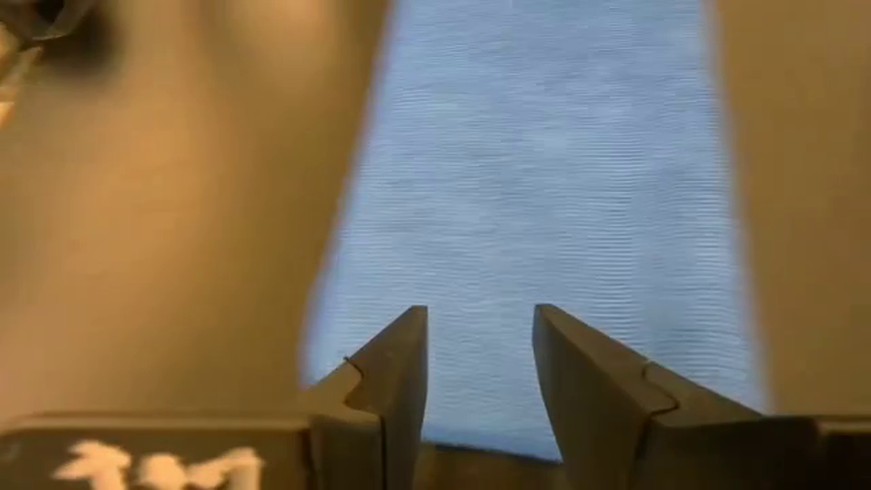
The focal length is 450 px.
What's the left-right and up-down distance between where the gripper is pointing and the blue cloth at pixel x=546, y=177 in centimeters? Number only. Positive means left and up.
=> -3.3, 1.9
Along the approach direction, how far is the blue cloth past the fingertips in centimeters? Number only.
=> 8.1
